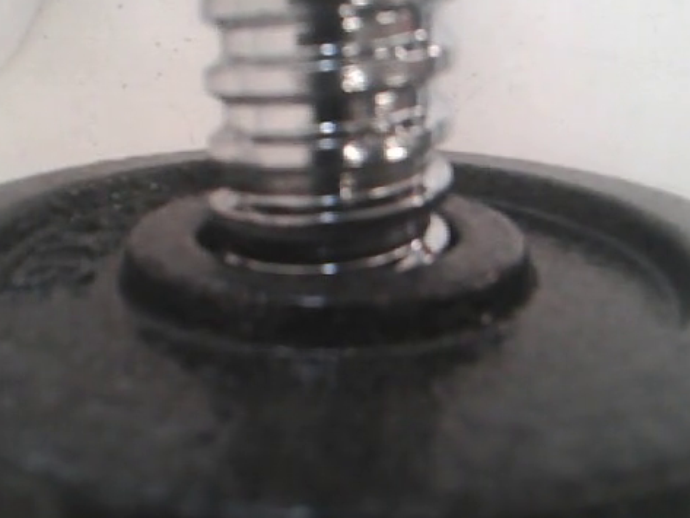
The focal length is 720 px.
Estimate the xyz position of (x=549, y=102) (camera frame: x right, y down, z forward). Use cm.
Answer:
(5.1, -3.9, 18.1)

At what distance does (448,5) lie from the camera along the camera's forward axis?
0.175 meters

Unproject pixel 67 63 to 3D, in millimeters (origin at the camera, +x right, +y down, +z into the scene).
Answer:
(-61, -43, 154)

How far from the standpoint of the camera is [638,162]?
187mm

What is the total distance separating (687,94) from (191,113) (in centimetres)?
12.7

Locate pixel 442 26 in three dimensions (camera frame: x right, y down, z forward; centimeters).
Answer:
(2.4, -5.7, 17.4)

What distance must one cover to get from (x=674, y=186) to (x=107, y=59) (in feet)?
0.470

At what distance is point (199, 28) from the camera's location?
0.518 feet

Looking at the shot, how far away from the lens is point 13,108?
153mm

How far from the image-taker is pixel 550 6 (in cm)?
18.0

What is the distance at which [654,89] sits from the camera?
0.187m

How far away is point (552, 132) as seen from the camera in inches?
7.15

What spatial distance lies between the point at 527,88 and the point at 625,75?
0.027 metres

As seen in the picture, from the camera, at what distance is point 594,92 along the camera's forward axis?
184 mm

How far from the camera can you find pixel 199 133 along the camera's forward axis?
159mm

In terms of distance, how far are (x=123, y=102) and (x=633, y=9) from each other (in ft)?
0.424

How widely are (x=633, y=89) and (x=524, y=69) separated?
3.0cm
